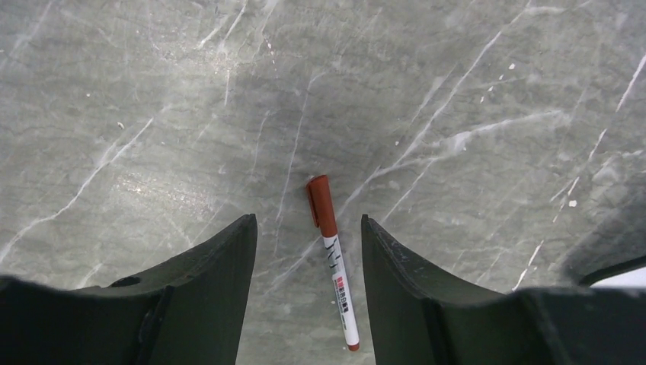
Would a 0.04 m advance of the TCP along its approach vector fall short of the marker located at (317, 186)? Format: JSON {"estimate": true}
